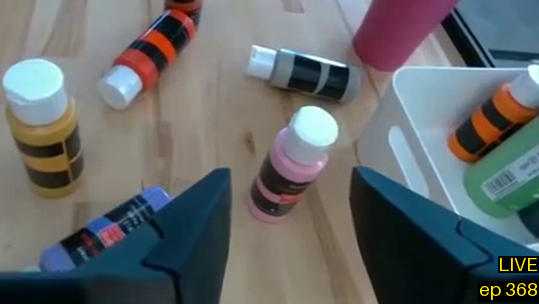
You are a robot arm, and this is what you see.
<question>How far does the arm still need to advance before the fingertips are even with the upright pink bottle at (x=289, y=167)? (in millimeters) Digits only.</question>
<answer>117</answer>
